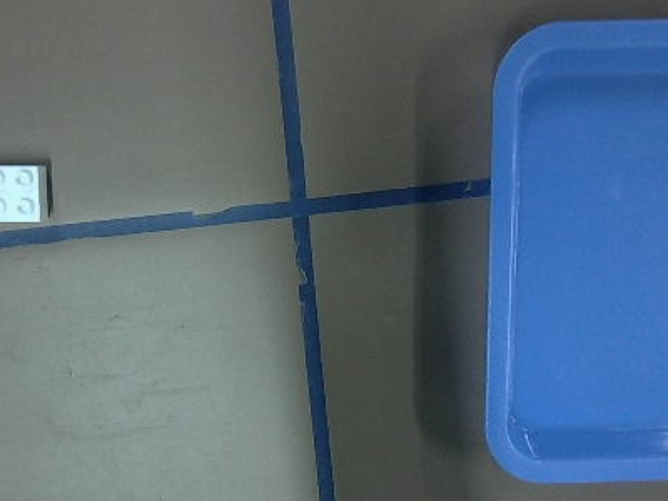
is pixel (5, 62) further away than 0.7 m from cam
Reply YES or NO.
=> NO
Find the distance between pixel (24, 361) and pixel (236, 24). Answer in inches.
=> 9.4 in
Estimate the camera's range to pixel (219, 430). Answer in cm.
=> 47.7 cm
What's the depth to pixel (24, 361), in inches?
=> 18.1 in
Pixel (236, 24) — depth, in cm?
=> 45.2 cm
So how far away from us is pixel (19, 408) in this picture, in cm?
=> 46.2 cm
